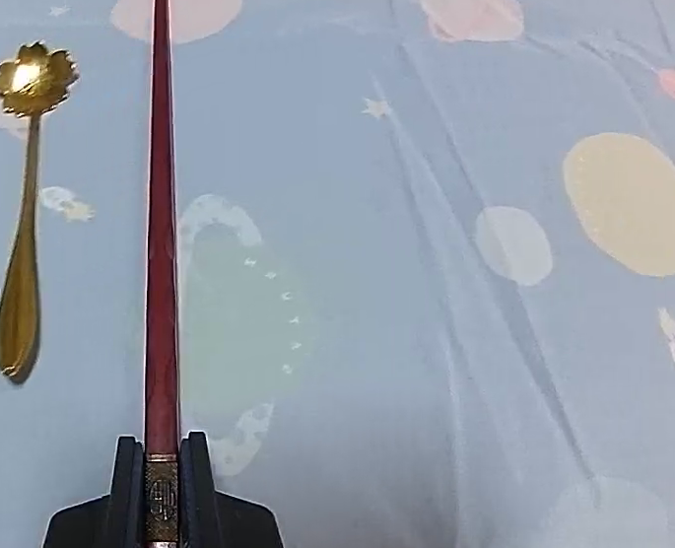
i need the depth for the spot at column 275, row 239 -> 154 millimetres.
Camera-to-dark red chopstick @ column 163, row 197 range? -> 155 millimetres.
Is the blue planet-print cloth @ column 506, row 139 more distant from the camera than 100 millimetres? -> Yes.
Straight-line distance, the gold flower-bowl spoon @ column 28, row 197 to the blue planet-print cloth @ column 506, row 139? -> 143 millimetres.
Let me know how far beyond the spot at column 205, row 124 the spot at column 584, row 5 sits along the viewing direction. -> 54 millimetres.
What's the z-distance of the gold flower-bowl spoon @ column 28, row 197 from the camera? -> 156 millimetres.
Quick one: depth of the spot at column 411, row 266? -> 154 millimetres.
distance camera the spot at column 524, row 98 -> 191 millimetres.
